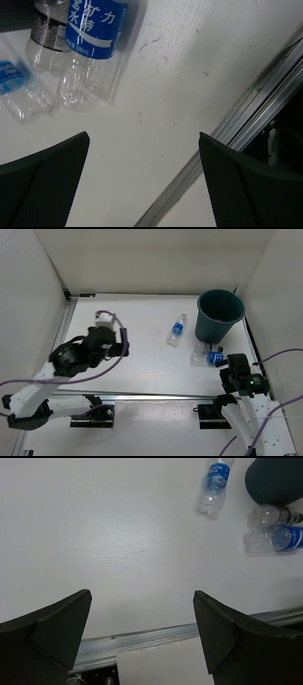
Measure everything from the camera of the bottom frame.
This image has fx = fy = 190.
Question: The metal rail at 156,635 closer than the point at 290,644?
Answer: No

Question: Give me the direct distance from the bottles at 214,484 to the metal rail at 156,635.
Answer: 429 mm

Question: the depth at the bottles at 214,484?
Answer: 498 mm

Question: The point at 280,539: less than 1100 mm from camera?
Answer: Yes

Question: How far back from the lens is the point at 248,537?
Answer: 537 mm

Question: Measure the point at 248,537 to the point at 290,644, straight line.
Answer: 567 mm

